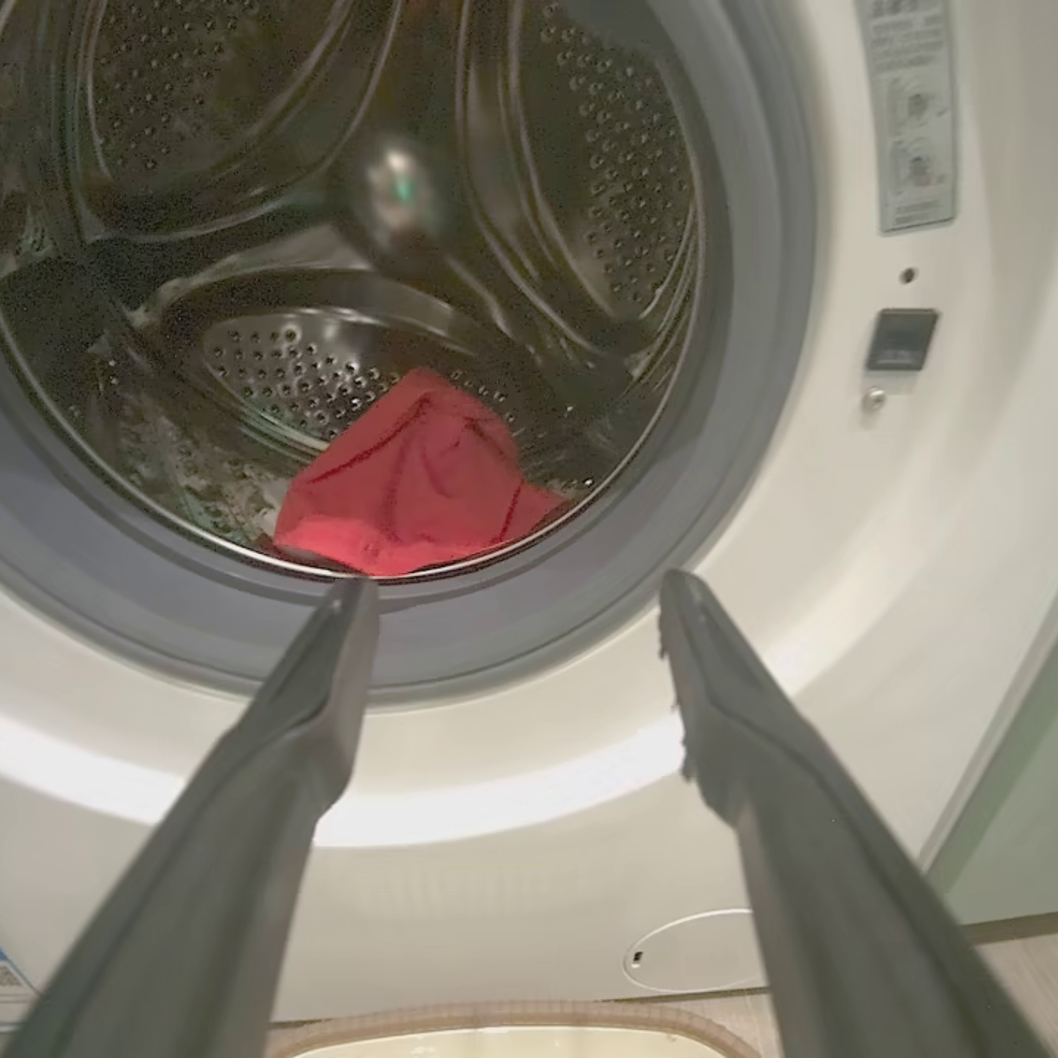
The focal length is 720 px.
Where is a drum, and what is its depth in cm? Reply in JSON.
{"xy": [309, 222], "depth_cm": 54.5}
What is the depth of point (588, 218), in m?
0.548
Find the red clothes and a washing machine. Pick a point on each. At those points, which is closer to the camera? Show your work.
Red clothes: pixel (413, 476), depth ≈ 43.1 cm
Washing machine: pixel (1001, 515), depth ≈ 27.6 cm
Comparison: 27.6 < 43.1
Closer: washing machine
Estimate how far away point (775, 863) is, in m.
0.067
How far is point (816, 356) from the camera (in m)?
0.255
